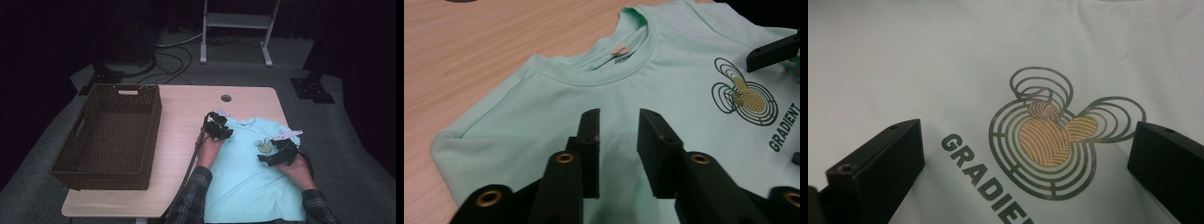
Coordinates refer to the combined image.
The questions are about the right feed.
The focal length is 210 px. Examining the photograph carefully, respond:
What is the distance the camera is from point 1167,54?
12.6 cm

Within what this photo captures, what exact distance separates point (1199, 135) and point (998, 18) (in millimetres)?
127

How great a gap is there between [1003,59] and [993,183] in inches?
2.71

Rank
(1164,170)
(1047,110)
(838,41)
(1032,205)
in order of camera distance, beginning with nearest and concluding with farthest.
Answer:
1. (1164,170)
2. (1032,205)
3. (1047,110)
4. (838,41)

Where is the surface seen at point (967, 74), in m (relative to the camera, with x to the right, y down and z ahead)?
(-0.021, -0.021, 0.118)

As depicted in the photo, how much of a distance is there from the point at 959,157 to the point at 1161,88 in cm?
11.2

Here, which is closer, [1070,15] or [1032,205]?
[1032,205]

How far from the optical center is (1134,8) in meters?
0.145

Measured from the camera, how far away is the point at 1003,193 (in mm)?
89

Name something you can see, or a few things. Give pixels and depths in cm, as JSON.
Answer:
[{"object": "fabric", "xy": [895, 56], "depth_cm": 12.4}]

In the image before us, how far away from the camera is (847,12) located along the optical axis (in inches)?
5.57

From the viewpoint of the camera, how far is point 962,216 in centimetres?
8.5

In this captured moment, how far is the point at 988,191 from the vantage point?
9.0 centimetres

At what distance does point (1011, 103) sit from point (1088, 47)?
6.1cm

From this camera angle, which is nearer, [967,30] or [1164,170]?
[1164,170]

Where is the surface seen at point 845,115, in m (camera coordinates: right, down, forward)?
(-0.081, 0.002, 0.105)

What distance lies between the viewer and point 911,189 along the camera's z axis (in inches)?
3.53

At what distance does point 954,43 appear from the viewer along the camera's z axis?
128 mm
